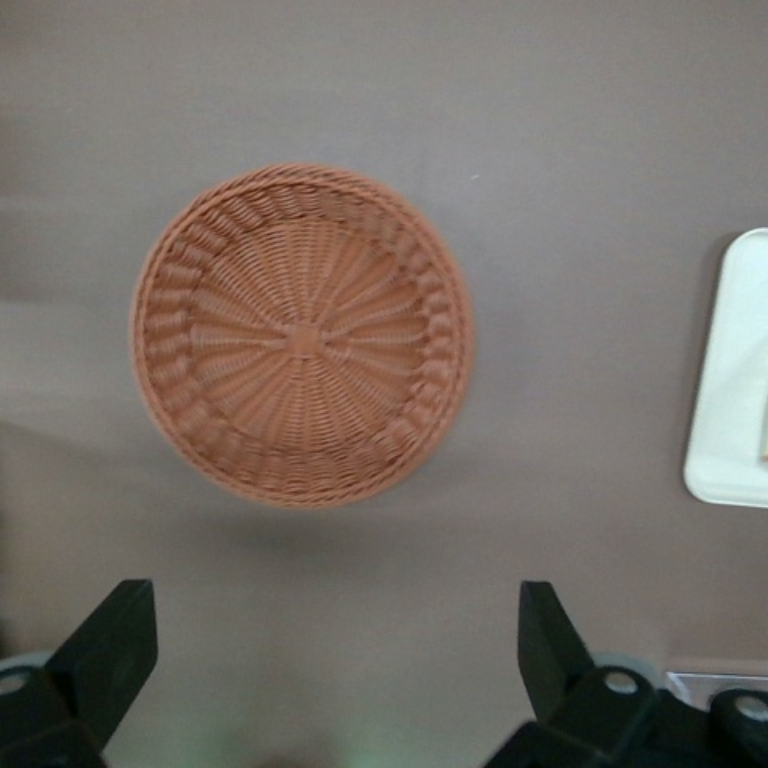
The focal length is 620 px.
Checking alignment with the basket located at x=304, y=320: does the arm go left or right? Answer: left
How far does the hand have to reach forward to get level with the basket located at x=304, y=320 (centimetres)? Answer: about 41.9 cm
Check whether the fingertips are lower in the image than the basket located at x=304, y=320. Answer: yes
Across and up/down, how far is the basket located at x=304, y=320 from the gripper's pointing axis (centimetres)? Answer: 6.2 cm to the left / 4.9 cm up
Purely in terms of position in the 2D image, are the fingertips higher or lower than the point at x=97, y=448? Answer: lower
